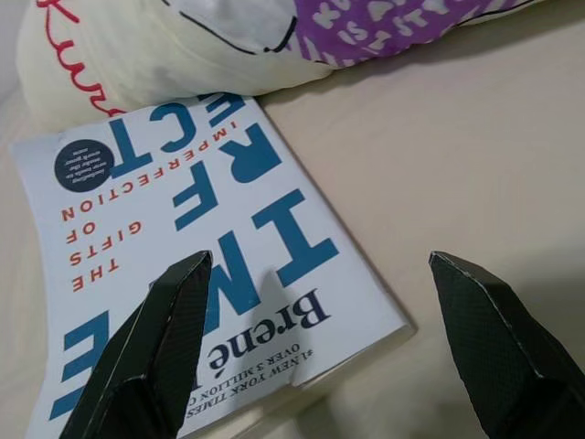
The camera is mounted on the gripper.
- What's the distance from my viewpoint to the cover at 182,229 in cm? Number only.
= 18.2
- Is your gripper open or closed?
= Open
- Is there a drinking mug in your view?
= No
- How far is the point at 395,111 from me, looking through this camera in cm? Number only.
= 16.8
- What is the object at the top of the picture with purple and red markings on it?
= A pillow
